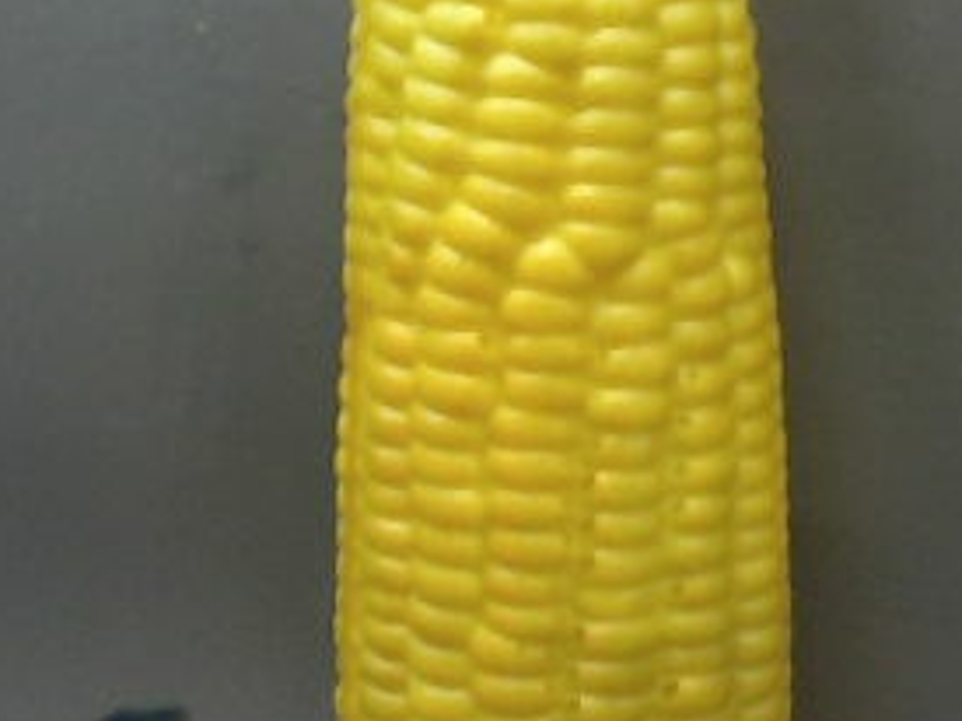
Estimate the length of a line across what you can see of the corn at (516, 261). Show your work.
True size ~ 4.2 cm
Endpoints: (346, 263), (766, 259)
Apparent size = sqrt((766 - 346)**2 + (263 - 259)**2) = 420 px
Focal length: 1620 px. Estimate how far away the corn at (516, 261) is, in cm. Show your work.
Distance = focal length * true size / apparent size = 1620 * 4.2 / 420 = 16.2 cm
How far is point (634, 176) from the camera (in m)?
0.149
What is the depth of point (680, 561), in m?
0.154
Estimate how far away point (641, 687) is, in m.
0.153
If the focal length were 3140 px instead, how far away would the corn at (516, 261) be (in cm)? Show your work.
Distance = focal length * true size / apparent size = 3140 * 4.2 / 420 = 31.4 cm
